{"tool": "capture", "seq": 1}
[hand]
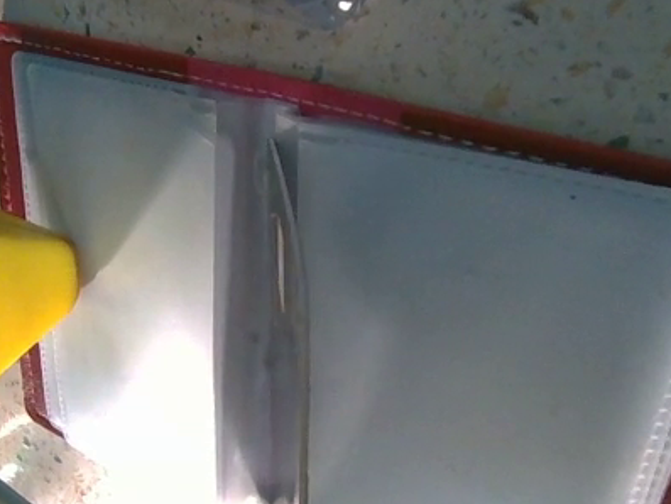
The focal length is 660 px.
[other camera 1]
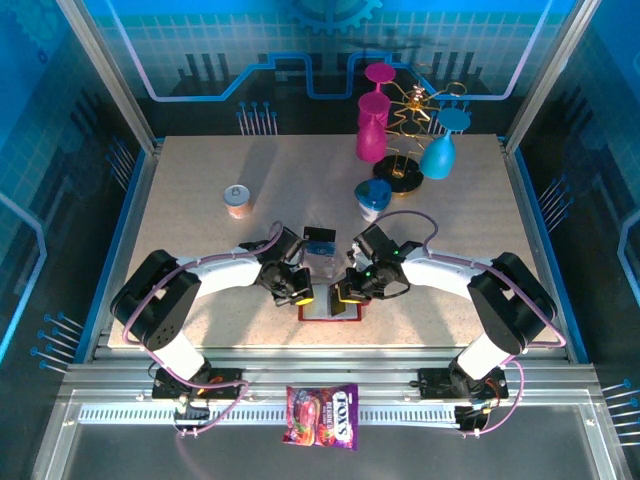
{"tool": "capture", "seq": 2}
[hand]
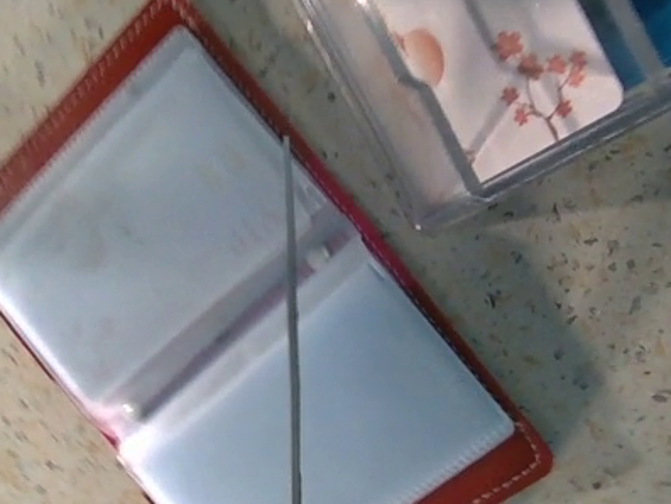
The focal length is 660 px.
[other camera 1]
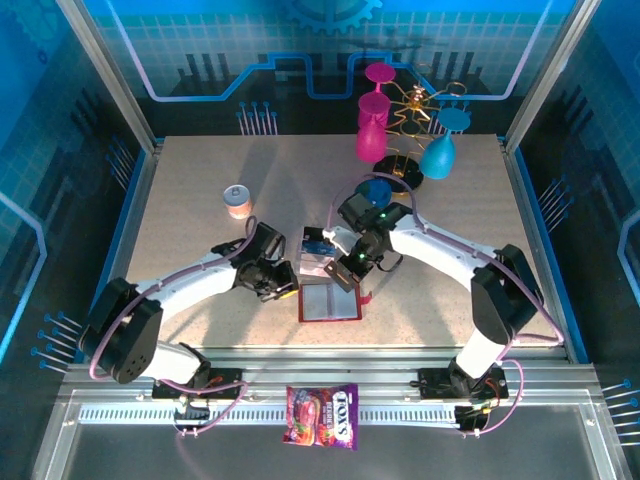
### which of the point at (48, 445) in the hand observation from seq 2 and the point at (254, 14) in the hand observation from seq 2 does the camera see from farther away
the point at (48, 445) in the hand observation from seq 2

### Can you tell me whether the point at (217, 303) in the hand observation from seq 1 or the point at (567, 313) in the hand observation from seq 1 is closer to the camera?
the point at (567, 313) in the hand observation from seq 1

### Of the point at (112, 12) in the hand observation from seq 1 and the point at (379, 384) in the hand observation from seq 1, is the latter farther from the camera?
nope

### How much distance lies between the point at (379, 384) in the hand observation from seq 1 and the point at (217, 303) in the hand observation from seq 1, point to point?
about 3 centimeters

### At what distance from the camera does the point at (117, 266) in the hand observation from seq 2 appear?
about 18 centimeters

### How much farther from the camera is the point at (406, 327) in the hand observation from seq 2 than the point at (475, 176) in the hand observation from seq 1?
8 centimeters

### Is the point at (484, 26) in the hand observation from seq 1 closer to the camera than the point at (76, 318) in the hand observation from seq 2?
yep

